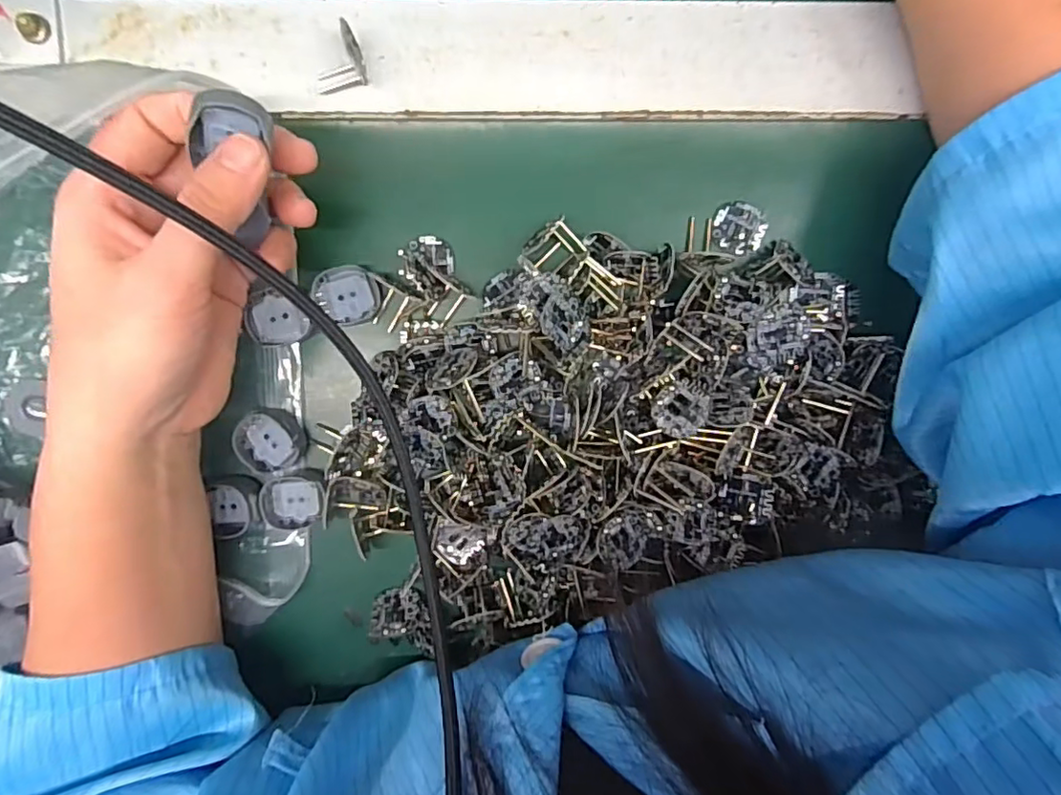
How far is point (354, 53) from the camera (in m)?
0.238
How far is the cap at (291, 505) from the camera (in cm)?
27.0
